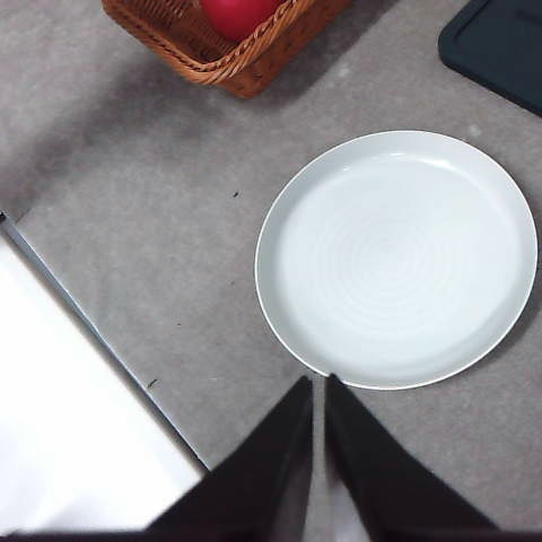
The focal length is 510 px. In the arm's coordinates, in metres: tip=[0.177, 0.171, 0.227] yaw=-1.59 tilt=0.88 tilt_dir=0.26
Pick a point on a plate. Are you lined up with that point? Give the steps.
Plate: at (395, 260)
Spot straight below the gripper: (424, 469)
Error right in the picture ~ -0.007 m
Error up in the picture ~ 0.133 m
Picture right, in the arm's axes = (cos(yaw), sin(yaw)) = (cos(-1.59), sin(-1.59)) = (-0.019, -1.000)
Picture up, in the arm's axes = (-sin(yaw), cos(yaw)) = (1.000, -0.019)
Move = error right * picture right + error up * picture up = -0.007 * (-0.019, -1.000) + 0.133 * (1.000, -0.019) = (0.133, 0.004) m
Target = tip + move = (0.177, 0.171) + (0.133, 0.004) = (0.310, 0.175) m
Distance to move = sqrt(0.133**2 + 0.004**2) = 0.133 m
Lined up (within 0.02 m)? 0.133 >= 0.02, so no
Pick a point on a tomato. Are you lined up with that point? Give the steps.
Tomato: at (235, 19)
Spot straight below the gripper: (424, 469)
Error right in the picture ~ -0.120 m
Error up in the picture ~ 0.350 m
Picture right, in the arm's axes = (cos(yaw), sin(yaw)) = (cos(-1.59), sin(-1.59)) = (-0.019, -1.000)
Picture up, in the arm's axes = (-sin(yaw), cos(yaw)) = (1.000, -0.019)
Move = error right * picture right + error up * picture up = -0.120 * (-0.019, -1.000) + 0.350 * (1.000, -0.019) = (0.352, 0.113) m
Target = tip + move = (0.177, 0.171) + (0.352, 0.113) = (0.529, 0.284) m
Distance to move = sqrt(0.352**2 + 0.113**2) = 0.370 m
Lined up (within 0.02 m)? 0.370 >= 0.02, so no
